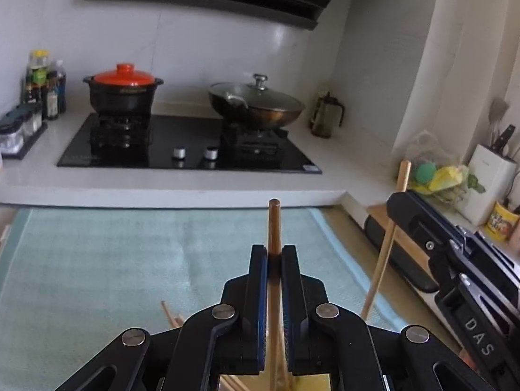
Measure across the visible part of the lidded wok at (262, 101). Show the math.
Physical size ≈ 25.8 cm
Opposite edges: (214, 111), (291, 96)
Size in pixels = √((291 − 214)² + (111 − 96)²) = 78 px
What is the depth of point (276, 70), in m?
1.18
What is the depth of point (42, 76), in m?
0.72
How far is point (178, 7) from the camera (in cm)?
91.3
